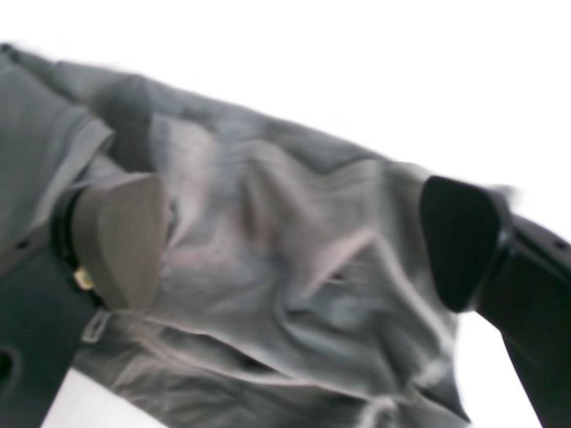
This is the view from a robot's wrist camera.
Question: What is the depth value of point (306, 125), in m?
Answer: 0.229 m.

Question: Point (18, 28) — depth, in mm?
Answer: 269 mm.

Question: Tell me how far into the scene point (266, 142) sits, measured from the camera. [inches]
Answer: 9.1 in.

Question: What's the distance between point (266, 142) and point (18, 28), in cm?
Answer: 23.3 cm.

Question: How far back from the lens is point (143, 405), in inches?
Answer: 9.7 in.

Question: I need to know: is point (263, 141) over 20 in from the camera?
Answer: No.

